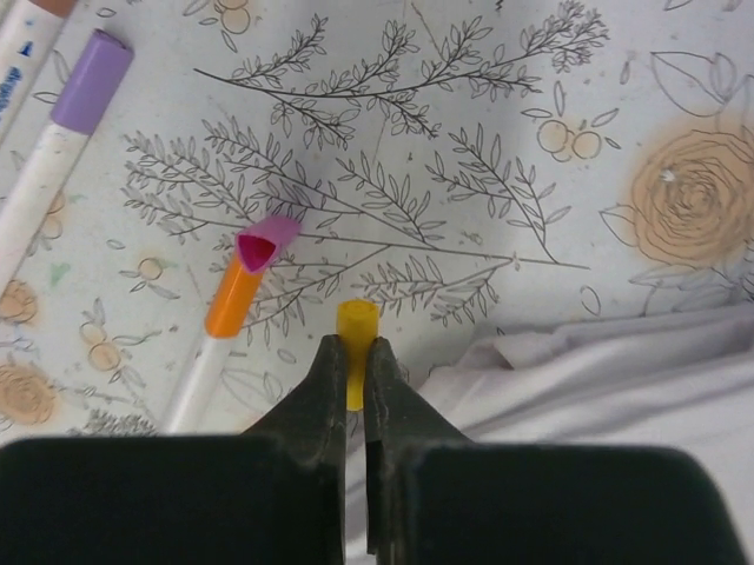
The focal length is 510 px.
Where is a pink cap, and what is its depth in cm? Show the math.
Pixel: (264, 238)
Endpoints: (252, 226), (279, 253)
Span in the image = √((279 - 252)² + (253 - 226)²) = 38 px
Real span ≈ 1.1 cm
Depth = focal length × real span / span in the image = 510 × 1.1 / 38 = 14.8 cm
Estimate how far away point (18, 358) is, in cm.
19.7
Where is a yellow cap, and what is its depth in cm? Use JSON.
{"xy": [358, 311], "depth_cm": 13.7}
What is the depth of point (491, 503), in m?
0.03
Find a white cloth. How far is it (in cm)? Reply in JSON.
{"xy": [722, 383], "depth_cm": 14.1}
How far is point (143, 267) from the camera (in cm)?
18.0
